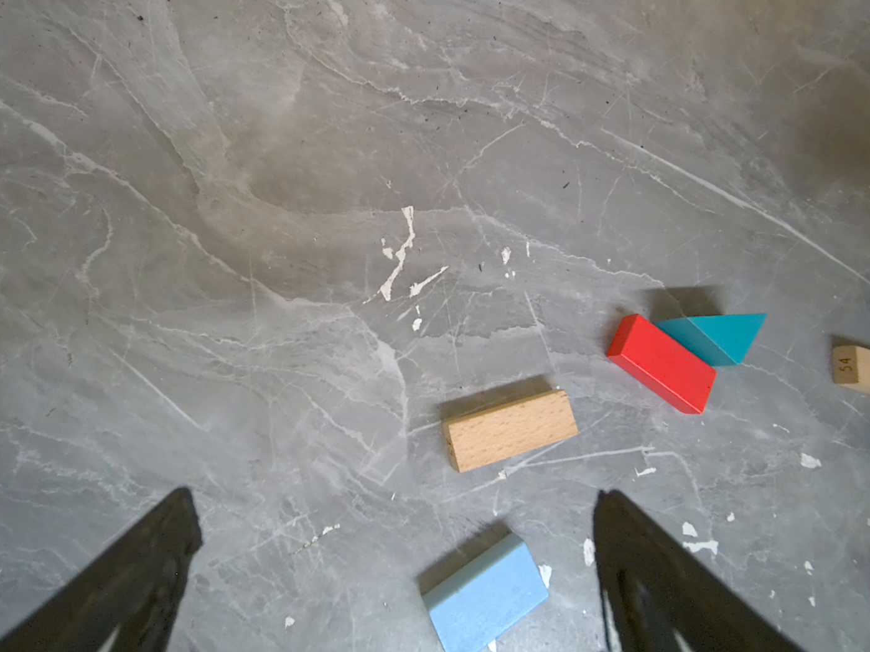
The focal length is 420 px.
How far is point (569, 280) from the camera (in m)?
0.28
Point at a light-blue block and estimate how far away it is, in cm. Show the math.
Pixel: (496, 590)
Edges: (437, 634), (535, 563)
Apparent size = sqrt((535 - 437)^2 + (634 - 563)^2) = 121 px
Actual size ≈ 5.9 cm
Depth = focal length * actual size / apparent size = 420 * 5.9 / 121 = 20.5 cm
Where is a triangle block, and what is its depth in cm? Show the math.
Pixel: (720, 336)
Edges: (710, 316), (713, 366)
Apparent size = sqrt((713 - 710)^2 + (366 - 316)^2) = 50 px
Actual size ≈ 3.1 cm
Depth = focal length * actual size / apparent size = 420 * 3.1 / 50 = 26.0 cm
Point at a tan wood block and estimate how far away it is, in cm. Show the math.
Pixel: (492, 435)
Edges: (448, 448), (572, 412)
Apparent size = sqrt((572 - 448)^2 + (448 - 412)^2) = 129 px
Actual size ≈ 7.5 cm
Depth = focal length * actual size / apparent size = 420 * 7.5 / 129 = 24.4 cm
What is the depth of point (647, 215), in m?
0.30
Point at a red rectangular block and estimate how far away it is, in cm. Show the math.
Pixel: (645, 352)
Edges: (647, 386), (679, 343)
Apparent size = sqrt((679 - 647)^2 + (386 - 343)^2) = 54 px
Actual size ≈ 3.2 cm
Depth = focal length * actual size / apparent size = 420 * 3.2 / 54 = 24.9 cm
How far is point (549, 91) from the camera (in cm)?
31.0
